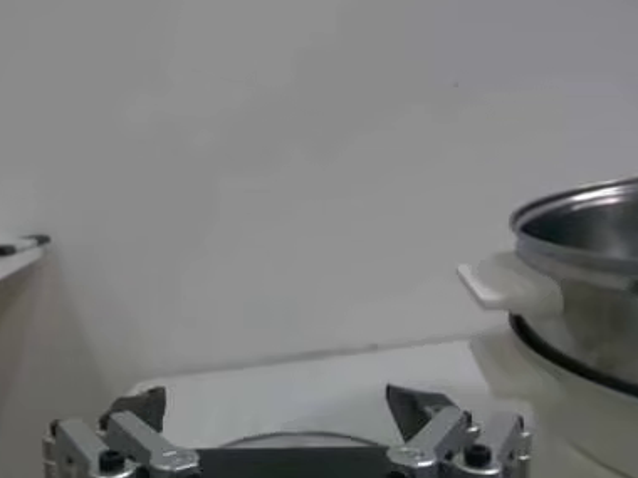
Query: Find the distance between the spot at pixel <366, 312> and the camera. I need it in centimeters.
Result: 74.3 cm
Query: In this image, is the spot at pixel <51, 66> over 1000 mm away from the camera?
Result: No
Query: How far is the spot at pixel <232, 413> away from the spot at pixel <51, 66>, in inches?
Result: 18.7 in
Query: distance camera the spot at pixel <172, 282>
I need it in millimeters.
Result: 718 mm
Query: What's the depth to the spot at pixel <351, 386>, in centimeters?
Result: 65.3 cm
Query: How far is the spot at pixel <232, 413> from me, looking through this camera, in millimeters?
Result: 621 mm
